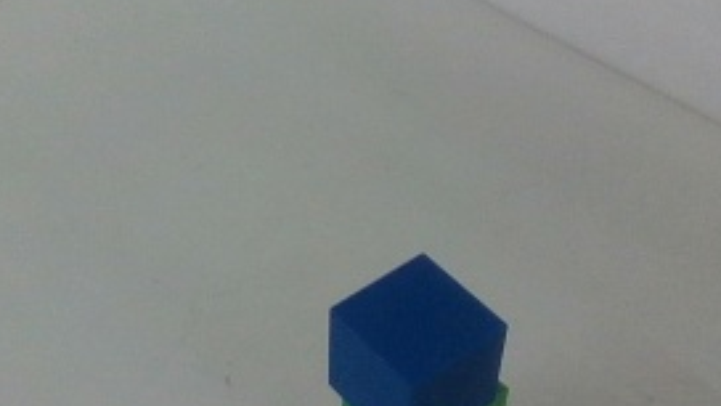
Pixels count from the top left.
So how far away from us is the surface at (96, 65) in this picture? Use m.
0.800 m

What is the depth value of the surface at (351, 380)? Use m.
0.487 m

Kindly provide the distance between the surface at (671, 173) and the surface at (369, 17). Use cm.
23.1 cm

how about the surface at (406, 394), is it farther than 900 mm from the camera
no

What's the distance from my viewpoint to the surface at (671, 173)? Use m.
0.746 m

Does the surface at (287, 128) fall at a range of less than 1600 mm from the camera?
yes

